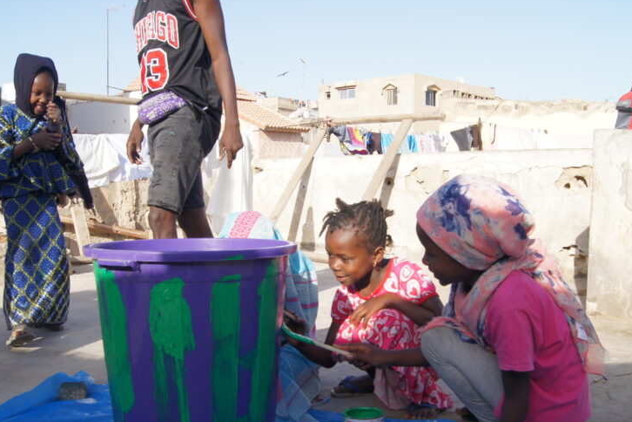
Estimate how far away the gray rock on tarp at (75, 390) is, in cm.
257.0
